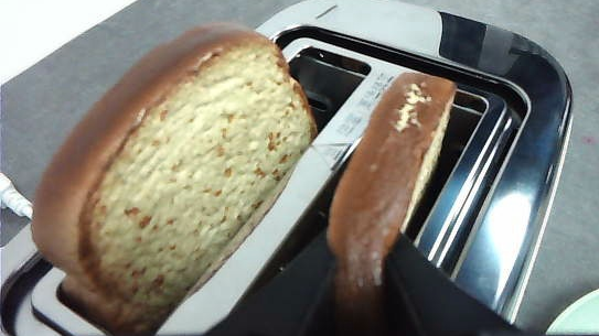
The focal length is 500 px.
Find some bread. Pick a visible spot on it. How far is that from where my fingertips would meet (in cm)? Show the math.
Where the fingertips would meet: at (361, 238), depth ≈ 13.3 cm
Bread: at (172, 166), depth ≈ 15.7 cm
Ahead = object depth - fingertip depth = 15.7 - 13.3 = 2.4 cm
Right of the fingertips ≈ -5.9 cm
Down from the fingertips ≈ -1.8 cm
Straight-line distance = sqrt(ahead^2 + right^2 + down^2) = sqrt(2.4^2 + (-5.9)^2 + (-1.8)^2) = 6.6 cm
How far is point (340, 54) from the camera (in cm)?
22.9
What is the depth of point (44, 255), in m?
0.140
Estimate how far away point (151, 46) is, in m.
0.552
